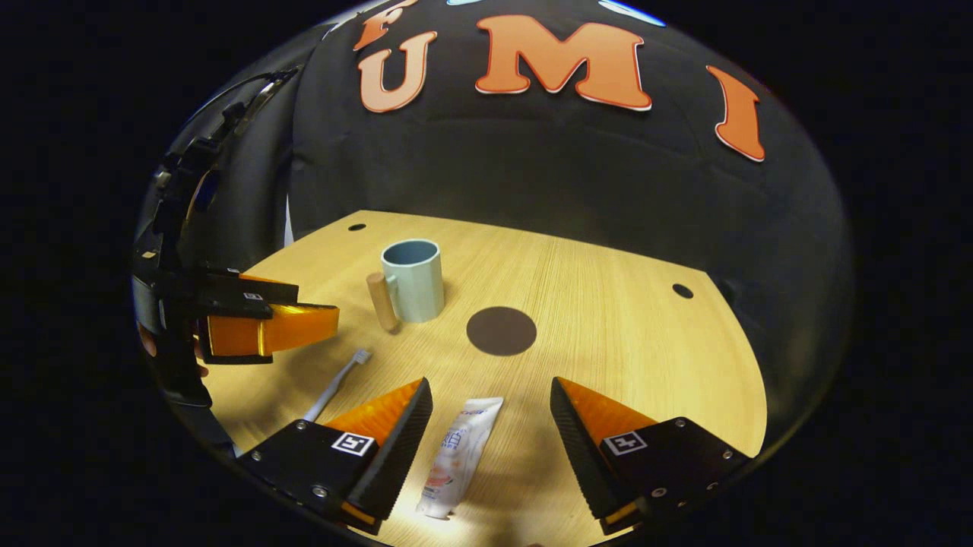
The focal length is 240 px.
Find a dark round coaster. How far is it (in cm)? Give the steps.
Position in the image: (502, 329)
Edge pixels: (467, 331), (536, 331)
Size in pixels = 536 - 467 = 69 px
True size ~ 9.6 cm
Depth = focal length * true size / size in pixels = 240 * 9.6 / 69 = 33.4 cm
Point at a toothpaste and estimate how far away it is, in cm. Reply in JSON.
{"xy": [467, 449], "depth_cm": 17.0}
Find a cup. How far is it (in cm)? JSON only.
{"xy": [407, 286], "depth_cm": 28.7}
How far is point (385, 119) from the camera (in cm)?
51.5
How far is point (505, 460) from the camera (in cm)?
17.0
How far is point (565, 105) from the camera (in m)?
0.357
